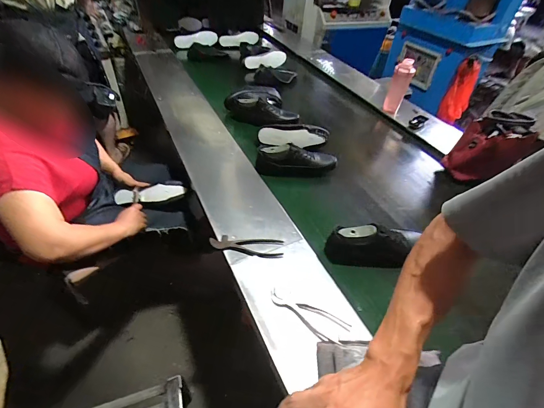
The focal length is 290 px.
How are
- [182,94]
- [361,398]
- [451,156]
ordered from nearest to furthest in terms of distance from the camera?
[361,398]
[451,156]
[182,94]

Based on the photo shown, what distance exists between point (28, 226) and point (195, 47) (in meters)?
1.528

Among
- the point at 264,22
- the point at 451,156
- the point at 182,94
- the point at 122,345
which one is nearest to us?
the point at 451,156

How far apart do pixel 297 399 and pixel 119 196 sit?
966 millimetres

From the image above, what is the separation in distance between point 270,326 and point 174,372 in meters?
0.958

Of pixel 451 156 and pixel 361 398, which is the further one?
pixel 451 156

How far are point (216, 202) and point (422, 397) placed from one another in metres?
0.656

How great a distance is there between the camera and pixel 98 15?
1843 mm

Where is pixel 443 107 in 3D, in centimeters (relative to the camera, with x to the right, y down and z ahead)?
(142.1, -79.7, 244.5)

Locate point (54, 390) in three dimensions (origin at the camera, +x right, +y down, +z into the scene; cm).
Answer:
(-87.8, 75.3, 119.0)

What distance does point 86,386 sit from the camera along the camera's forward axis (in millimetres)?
1245

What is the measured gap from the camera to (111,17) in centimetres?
207.4

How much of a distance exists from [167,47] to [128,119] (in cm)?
58.1

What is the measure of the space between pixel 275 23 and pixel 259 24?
161 mm

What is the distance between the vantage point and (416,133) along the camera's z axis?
1390 mm

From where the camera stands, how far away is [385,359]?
1.222ft

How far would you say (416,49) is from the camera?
2332 mm

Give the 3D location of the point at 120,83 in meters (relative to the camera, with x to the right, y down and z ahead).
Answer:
(-1.116, -0.888, 2.171)

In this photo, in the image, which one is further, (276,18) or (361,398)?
(276,18)

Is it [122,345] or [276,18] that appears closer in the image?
[122,345]

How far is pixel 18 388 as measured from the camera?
1133mm

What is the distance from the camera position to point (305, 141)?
1168 mm

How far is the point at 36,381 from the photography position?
1165 millimetres
